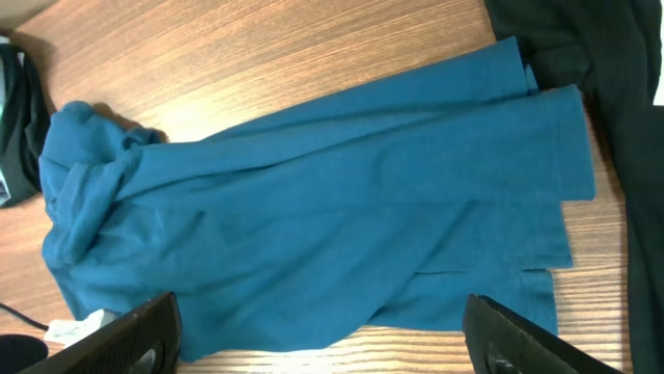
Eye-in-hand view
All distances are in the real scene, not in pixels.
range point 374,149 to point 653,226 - 227 mm
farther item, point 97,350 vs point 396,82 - point 396,82
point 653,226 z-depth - 256 mm
